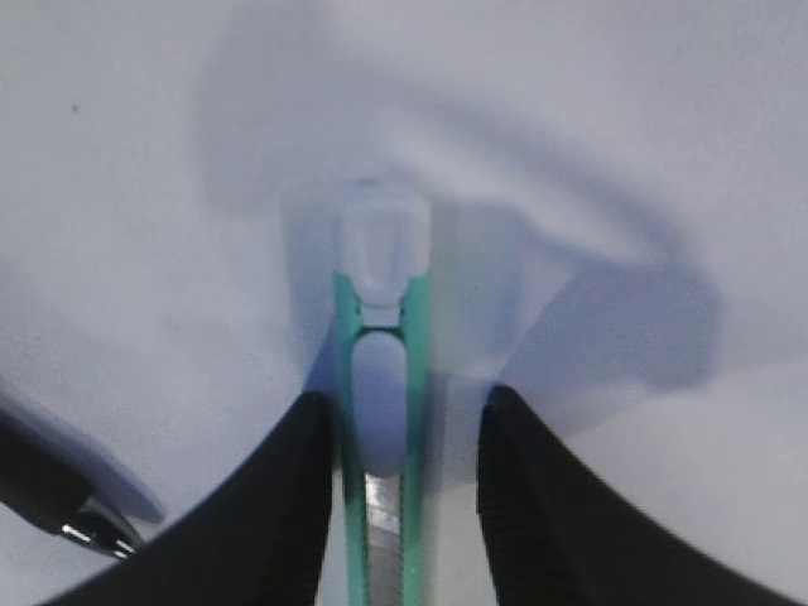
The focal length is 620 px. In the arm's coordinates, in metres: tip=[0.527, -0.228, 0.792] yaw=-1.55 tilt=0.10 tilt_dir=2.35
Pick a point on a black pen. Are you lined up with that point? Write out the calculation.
Black pen: pixel (48, 493)
Going straight down, the gripper lands at: (400, 408)
Gap right in the picture ≈ -0.066 m
Gap up in the picture ≈ -0.015 m
Picture right, in the arm's axes = (cos(yaw), sin(yaw)) = (cos(-1.55), sin(-1.55)) = (0.021, -1.000)
Picture up, in the arm's axes = (-sin(yaw), cos(yaw)) = (1.000, 0.021)
Move = gap right · picture right + gap up · picture up = -0.066 · (0.021, -1.000) + (-0.015) · (1.000, 0.021) = (-0.016, 0.066) m
Goal = tip + move = (0.527, -0.228) + (-0.016, 0.066) = (0.511, -0.162) m
Distance to move = √((-0.016)² + 0.066²) = 0.068 m
Lined up (within 0.02 m)? 0.068 ≥ 0.02, so no
